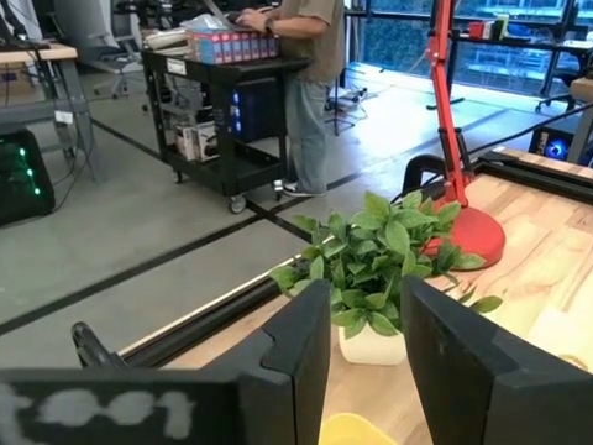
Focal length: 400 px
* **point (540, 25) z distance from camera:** 3.5m.
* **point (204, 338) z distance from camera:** 0.4m.
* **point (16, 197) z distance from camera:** 2.5m.
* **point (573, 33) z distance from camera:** 3.5m.
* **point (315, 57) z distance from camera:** 2.0m.
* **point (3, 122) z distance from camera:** 2.5m.
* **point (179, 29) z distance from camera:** 2.3m.
